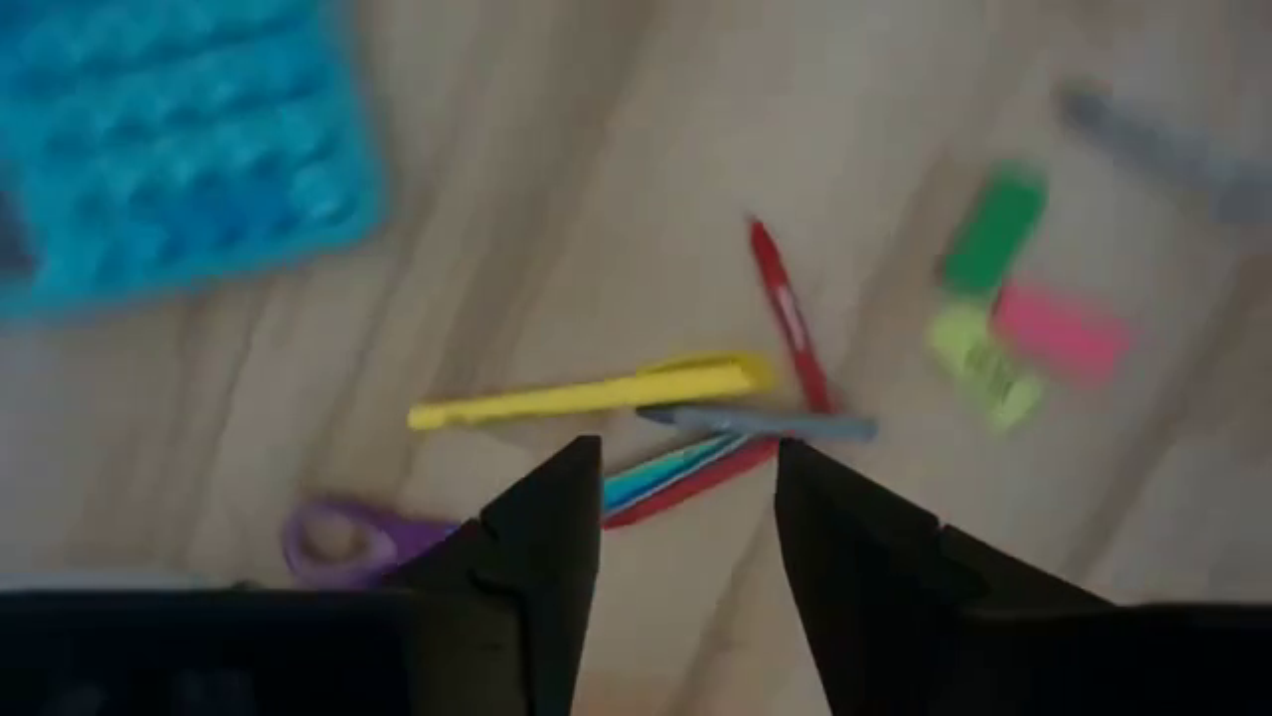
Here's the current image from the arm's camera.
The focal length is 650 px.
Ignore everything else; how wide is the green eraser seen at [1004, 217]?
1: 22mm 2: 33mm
1
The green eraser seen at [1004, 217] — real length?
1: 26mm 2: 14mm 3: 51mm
3
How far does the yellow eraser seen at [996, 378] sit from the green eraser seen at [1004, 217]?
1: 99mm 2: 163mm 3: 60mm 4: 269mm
3
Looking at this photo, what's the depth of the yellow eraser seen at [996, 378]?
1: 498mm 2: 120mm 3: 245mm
3
